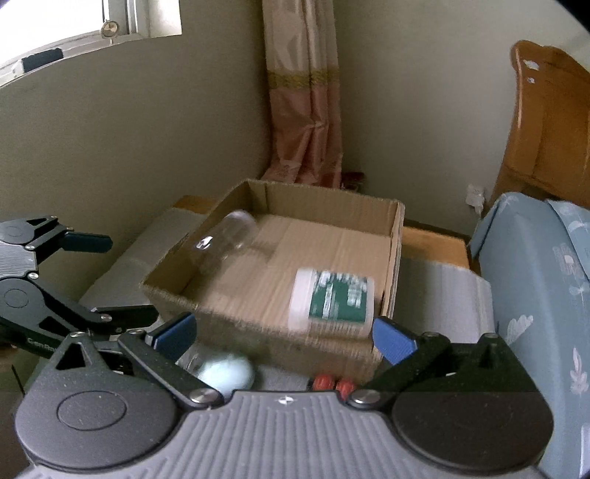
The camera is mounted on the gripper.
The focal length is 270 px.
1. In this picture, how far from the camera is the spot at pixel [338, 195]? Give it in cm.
38.7
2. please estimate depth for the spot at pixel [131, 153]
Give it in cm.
44.3
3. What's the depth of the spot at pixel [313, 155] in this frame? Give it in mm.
876
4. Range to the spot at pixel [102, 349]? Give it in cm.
7.5
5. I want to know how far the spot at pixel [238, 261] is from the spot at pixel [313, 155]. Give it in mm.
629
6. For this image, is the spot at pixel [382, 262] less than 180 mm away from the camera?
No.
